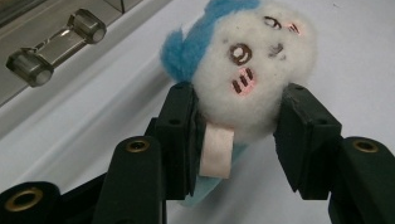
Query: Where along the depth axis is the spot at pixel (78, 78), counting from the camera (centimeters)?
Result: approx. 14.9 centimeters
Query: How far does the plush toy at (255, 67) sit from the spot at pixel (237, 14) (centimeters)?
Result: approx. 2.0 centimeters
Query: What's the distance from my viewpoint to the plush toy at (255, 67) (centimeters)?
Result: approx. 8.1 centimeters
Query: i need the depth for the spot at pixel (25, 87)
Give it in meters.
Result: approx. 0.145 meters
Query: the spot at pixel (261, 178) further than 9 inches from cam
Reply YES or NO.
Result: NO
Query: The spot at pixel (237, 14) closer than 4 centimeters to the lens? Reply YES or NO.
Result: NO
